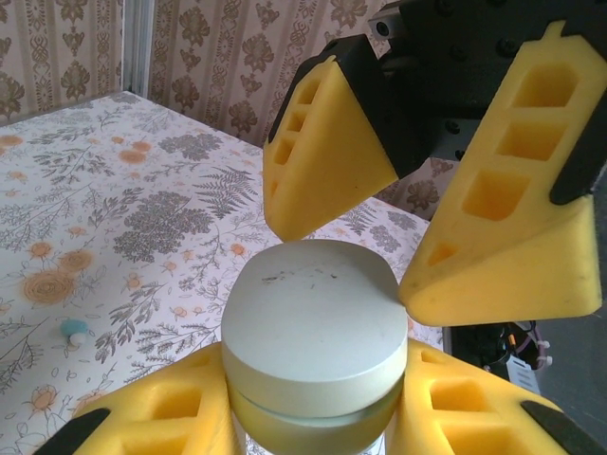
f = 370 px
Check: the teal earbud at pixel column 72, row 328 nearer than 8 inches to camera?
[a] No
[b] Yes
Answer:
a
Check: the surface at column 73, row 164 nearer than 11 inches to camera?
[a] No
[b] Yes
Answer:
a
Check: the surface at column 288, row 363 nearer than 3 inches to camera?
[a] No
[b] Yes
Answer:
b
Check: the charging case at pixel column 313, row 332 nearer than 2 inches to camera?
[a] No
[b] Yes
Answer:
a
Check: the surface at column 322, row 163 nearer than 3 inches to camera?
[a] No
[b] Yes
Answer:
a
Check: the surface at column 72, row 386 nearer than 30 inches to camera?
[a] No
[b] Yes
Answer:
b
